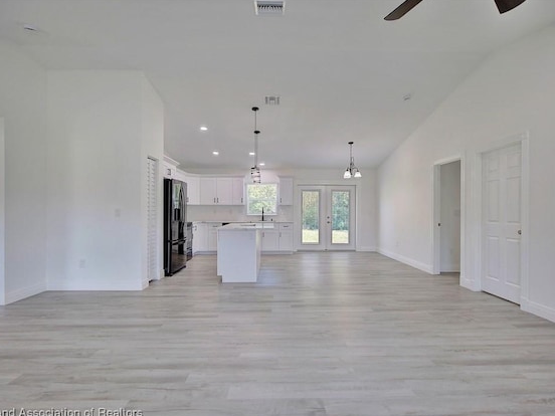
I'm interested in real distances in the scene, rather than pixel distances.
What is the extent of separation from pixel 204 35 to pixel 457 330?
13.4 ft

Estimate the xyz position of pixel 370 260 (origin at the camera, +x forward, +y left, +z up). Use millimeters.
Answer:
(7152, -2171, -1233)

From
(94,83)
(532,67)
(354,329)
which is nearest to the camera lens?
(354,329)

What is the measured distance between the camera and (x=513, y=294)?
3807mm

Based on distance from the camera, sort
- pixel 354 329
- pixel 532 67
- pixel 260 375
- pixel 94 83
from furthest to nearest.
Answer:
pixel 94 83 > pixel 532 67 > pixel 354 329 > pixel 260 375

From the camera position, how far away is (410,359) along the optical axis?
231cm

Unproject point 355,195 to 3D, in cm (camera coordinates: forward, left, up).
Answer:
(904, -230, 37)

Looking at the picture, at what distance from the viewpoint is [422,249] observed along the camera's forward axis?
19.5 feet

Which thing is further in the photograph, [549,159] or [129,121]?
[129,121]

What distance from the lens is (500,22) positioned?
332 cm

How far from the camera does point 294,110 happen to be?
5488 millimetres

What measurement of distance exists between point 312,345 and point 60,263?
3.86 meters

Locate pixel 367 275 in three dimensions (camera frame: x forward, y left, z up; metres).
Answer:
(5.42, -1.59, -1.20)

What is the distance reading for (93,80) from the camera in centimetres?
440

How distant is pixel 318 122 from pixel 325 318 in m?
3.95

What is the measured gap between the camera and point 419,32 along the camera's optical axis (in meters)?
3.50

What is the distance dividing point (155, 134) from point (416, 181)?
4989 mm

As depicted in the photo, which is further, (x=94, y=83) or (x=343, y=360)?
(x=94, y=83)

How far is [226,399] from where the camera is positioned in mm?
1832

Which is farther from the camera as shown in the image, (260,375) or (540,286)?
(540,286)

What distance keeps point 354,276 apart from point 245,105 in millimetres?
3509

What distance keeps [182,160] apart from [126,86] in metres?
3.90

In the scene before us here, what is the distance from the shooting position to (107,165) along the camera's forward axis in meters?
4.43
